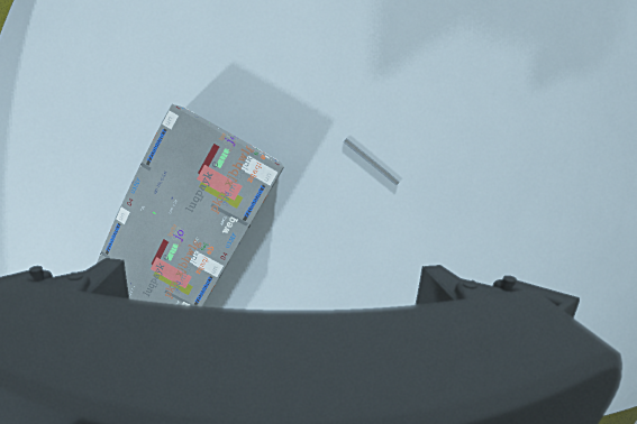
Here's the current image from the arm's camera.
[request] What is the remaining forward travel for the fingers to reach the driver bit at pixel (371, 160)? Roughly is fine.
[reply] 5 inches
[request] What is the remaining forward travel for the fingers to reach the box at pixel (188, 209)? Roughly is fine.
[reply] 3 inches
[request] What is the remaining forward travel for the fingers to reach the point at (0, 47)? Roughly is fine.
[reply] 5 inches
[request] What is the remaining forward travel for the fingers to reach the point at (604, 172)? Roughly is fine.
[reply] 5 inches
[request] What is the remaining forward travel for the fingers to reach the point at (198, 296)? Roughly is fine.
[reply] 3 inches
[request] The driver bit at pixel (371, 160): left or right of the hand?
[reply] right
